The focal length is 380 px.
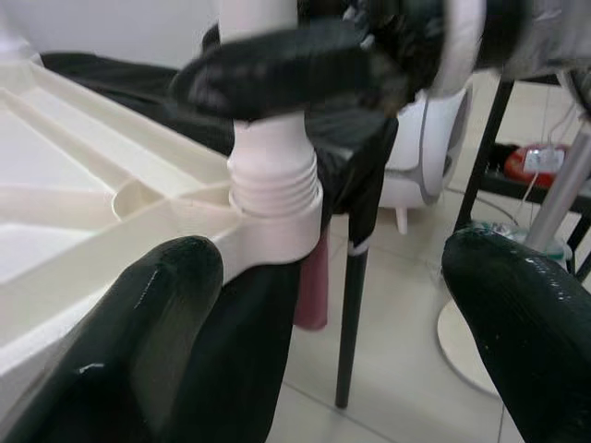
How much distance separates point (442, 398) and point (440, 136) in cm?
61.1

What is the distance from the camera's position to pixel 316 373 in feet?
2.81

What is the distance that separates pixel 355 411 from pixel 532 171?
663 millimetres

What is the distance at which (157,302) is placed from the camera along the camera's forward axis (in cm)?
6.7

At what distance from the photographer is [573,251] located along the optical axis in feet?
3.17

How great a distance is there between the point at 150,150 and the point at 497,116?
0.79 metres

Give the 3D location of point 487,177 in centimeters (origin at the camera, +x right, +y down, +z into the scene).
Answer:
(44.0, -10.0, 87.3)

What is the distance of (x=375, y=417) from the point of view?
81.5 centimetres

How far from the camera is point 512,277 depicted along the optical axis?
0.246 feet

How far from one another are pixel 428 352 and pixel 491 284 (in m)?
0.88

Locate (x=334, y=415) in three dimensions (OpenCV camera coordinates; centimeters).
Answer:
(8.0, 42.8, 81.9)

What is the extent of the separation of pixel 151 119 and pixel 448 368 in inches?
32.15

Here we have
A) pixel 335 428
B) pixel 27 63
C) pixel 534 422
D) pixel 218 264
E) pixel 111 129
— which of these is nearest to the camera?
pixel 534 422

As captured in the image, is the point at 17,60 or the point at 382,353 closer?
the point at 17,60

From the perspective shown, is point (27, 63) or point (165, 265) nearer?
point (165, 265)

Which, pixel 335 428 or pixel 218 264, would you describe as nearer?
pixel 218 264

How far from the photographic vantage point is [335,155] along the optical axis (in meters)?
0.31

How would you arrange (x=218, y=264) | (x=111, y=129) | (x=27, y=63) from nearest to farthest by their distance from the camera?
(x=218, y=264) → (x=111, y=129) → (x=27, y=63)

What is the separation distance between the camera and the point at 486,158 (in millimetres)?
864

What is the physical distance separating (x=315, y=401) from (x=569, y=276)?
0.86m

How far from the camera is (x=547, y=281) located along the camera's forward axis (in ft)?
0.23

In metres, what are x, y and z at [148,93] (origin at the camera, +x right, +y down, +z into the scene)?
(-0.163, -0.138, 0.408)

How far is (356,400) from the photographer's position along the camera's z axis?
2.732 feet
